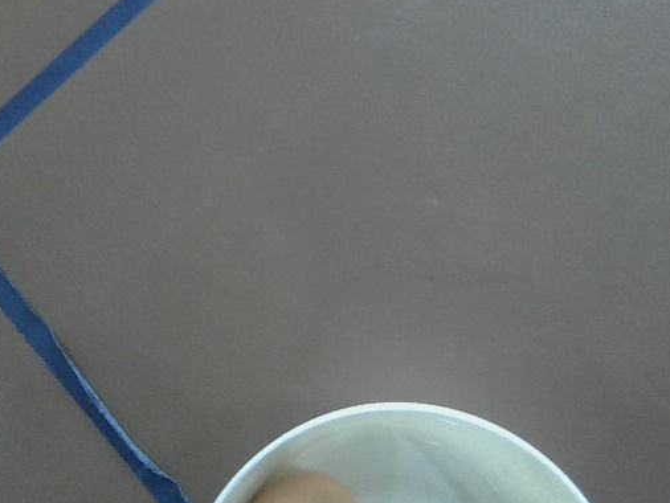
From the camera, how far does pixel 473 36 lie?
23.2cm

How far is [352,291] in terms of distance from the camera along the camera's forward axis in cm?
22.3

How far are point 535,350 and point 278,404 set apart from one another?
93mm

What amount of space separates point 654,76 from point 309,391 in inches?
6.61

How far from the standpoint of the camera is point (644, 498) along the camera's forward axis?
0.211 metres

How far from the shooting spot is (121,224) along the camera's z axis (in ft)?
0.755

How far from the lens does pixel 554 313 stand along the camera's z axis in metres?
0.219

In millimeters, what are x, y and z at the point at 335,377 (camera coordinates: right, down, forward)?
(0, 45, 220)

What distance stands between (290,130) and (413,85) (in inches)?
1.91

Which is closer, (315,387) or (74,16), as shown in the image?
(315,387)

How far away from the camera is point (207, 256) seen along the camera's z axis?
22.7 centimetres

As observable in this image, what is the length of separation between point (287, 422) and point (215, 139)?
0.108m

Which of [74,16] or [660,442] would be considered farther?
[74,16]

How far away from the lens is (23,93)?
0.238m

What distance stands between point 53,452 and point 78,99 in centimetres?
13.4

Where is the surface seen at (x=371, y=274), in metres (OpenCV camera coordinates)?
(0.013, 0.008, 0.224)

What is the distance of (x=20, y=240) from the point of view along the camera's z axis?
0.758ft

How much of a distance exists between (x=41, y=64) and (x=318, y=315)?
14.7 centimetres

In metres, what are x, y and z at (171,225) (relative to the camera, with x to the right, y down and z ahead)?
(-0.061, -0.010, 0.229)

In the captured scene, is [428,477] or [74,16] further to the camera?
[74,16]

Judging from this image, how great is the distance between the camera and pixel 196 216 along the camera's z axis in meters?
0.229
